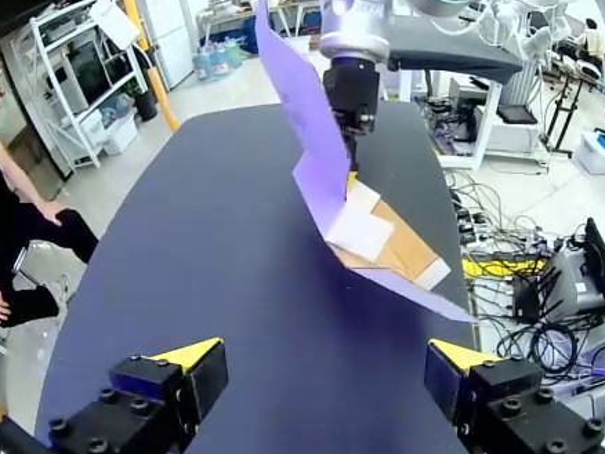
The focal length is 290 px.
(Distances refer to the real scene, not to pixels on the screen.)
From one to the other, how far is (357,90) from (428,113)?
6.091 ft

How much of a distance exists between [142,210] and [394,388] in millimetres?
567

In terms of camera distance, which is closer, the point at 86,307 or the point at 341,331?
the point at 341,331

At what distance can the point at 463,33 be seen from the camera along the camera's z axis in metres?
1.297

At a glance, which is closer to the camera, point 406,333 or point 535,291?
point 406,333

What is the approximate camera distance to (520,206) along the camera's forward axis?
1340 mm

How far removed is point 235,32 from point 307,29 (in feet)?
3.683

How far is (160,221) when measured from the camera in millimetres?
523

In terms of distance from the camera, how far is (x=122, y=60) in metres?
2.627

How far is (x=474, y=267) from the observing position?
1103 mm

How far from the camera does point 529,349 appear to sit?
0.757 meters

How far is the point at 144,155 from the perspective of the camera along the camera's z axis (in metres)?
2.380

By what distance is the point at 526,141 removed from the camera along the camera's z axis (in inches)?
55.74

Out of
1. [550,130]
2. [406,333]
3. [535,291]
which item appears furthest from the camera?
[550,130]

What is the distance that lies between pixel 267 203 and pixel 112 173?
2559 mm

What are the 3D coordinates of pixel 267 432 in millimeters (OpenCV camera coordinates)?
(-45, 228, 266)

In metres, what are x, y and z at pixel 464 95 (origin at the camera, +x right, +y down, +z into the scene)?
(1.140, -0.965, 1.710)

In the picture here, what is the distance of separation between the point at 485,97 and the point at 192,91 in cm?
324.0

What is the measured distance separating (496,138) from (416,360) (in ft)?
5.695

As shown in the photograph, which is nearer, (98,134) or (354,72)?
(354,72)

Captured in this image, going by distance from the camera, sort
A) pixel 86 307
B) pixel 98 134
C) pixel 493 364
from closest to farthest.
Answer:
pixel 493 364 → pixel 86 307 → pixel 98 134

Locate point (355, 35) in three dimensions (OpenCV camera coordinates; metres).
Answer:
(0.061, -0.241, 0.303)

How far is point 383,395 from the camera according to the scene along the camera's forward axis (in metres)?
0.275
